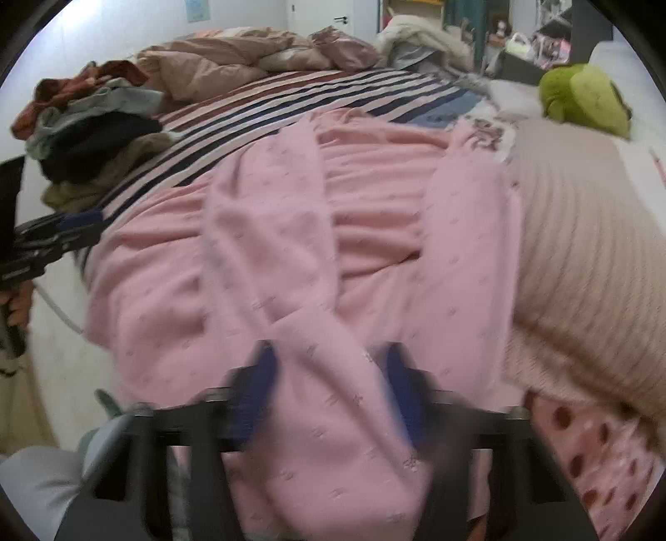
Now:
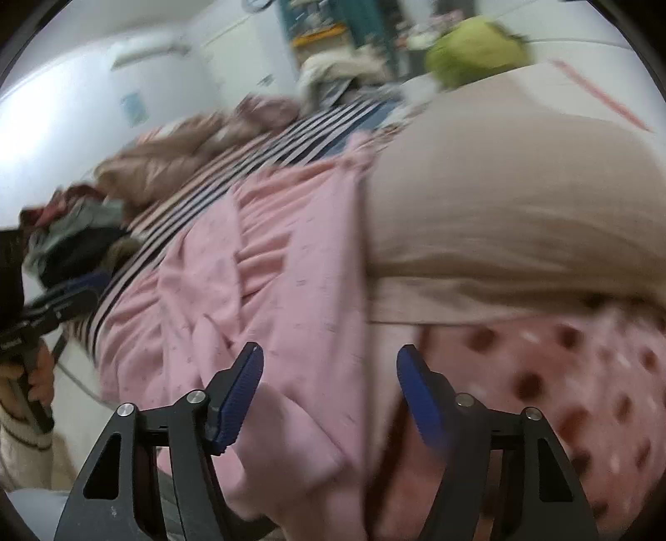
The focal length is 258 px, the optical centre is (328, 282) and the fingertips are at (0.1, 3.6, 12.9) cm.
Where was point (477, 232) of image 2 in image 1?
[607, 332]
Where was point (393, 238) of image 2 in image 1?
[544, 296]
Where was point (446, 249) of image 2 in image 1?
[579, 333]
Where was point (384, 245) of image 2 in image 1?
[530, 298]
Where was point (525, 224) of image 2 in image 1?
[633, 344]
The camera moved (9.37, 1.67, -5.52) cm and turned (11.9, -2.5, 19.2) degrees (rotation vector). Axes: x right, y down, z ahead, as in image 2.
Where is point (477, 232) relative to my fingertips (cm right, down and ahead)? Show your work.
In image 1: (607, 332)
Lens distortion: too large to triangulate
Depth by eye ≈ 13.2 cm
Right of the camera ≈ 8.8 cm
Down from the camera ≈ -3.0 cm
Offset = (right, down, depth) - fingertips = (8.8, -3.0, 13.2) - (0.1, 3.6, 12.9) = (8.7, -6.6, 0.3) cm
Would closing now pinch that exact spot? no
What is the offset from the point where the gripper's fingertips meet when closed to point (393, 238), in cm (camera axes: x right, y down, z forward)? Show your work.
In image 1: (544, 296)
Lens distortion: too large to triangulate
Depth by eye ≈ 16.9 cm
Right of the camera ≈ 4.4 cm
Down from the camera ≈ -3.0 cm
Offset = (right, down, depth) - fingertips = (4.4, -3.0, 16.9) - (0.1, 3.6, 12.9) = (4.3, -6.6, 4.0) cm
Would closing now pinch that exact spot? no
